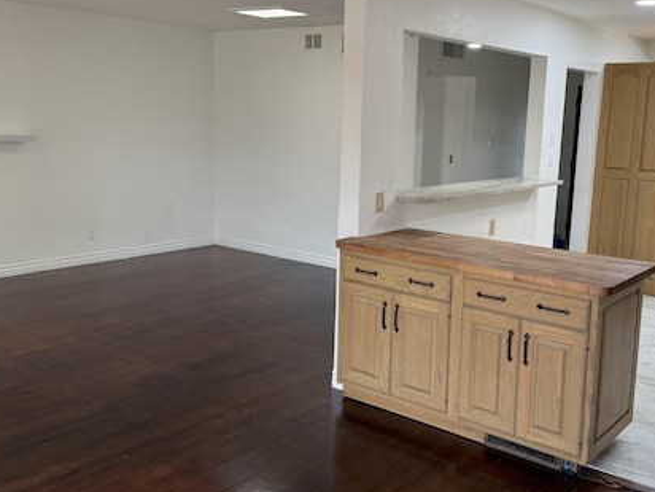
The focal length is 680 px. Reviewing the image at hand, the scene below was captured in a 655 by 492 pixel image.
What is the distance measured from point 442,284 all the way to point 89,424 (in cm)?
192

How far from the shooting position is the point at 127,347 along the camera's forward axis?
4662 millimetres

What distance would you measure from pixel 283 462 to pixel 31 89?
4795 millimetres

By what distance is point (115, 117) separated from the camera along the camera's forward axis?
279 inches

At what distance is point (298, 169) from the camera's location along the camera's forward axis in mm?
7245

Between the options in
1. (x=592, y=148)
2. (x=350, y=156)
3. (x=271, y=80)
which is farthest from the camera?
(x=271, y=80)

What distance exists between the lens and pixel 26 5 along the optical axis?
6.27m

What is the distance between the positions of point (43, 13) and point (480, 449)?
5546mm

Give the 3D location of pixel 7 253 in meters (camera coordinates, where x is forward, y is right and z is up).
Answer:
(6.52, -2.94, -0.07)

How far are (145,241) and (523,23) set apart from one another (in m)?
4.65

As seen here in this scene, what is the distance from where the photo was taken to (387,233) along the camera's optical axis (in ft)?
13.0

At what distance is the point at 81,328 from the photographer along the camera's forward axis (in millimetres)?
5052

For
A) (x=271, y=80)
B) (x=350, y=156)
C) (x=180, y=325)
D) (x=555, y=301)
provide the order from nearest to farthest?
(x=555, y=301), (x=350, y=156), (x=180, y=325), (x=271, y=80)

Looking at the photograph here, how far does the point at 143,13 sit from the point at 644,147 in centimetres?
485

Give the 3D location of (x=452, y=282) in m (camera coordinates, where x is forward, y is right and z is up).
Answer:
(3.24, 0.61, -0.18)

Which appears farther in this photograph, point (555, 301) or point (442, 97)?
point (442, 97)

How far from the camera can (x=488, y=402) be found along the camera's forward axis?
317 centimetres

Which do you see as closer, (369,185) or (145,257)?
(369,185)

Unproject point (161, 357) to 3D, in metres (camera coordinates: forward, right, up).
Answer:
(4.49, -1.06, -0.72)

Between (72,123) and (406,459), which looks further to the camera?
(72,123)

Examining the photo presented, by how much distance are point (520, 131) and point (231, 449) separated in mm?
6317

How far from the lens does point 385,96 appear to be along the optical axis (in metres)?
3.81

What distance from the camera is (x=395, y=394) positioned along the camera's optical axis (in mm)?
3573
